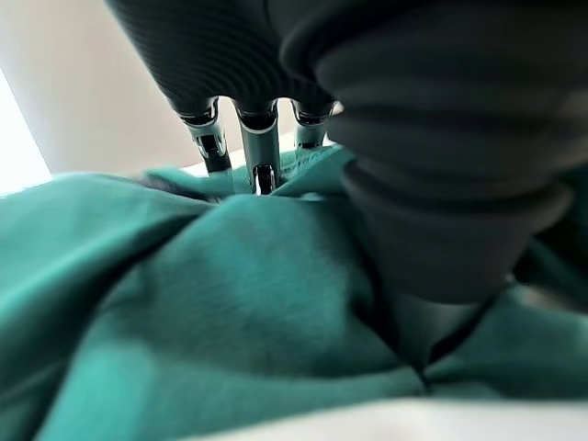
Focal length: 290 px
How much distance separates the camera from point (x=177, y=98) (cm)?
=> 9.3cm
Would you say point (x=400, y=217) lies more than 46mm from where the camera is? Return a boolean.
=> true
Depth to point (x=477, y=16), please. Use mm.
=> 42mm
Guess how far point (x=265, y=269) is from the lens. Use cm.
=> 7.8cm
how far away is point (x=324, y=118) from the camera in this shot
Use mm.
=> 120mm
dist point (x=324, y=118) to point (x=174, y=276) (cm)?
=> 8.6cm
